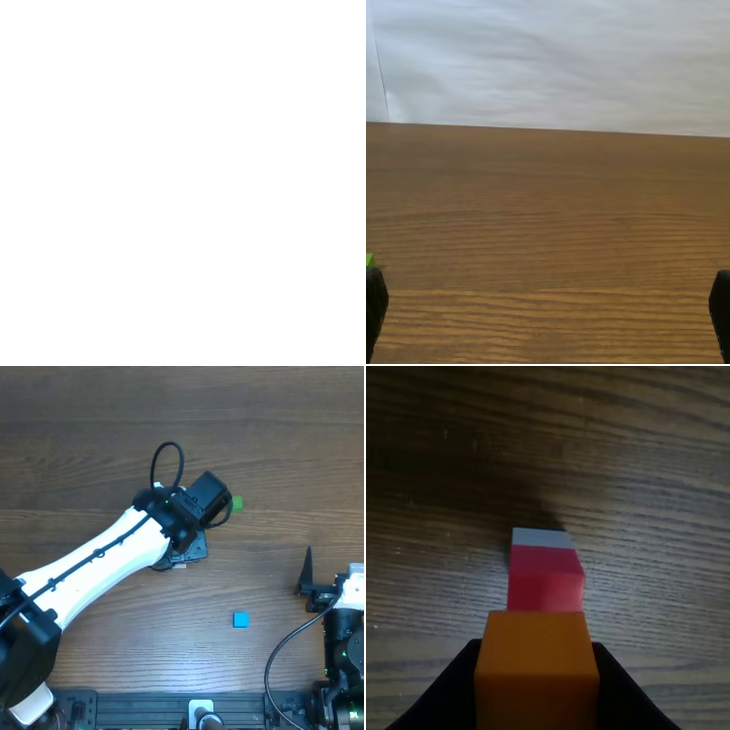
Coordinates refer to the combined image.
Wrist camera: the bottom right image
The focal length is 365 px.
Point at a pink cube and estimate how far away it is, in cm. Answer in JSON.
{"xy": [545, 575], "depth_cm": 12.1}
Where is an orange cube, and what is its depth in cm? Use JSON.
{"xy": [538, 661], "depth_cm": 8.0}
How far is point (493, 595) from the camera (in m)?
0.179
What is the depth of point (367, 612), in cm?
17.9
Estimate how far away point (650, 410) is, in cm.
15.8
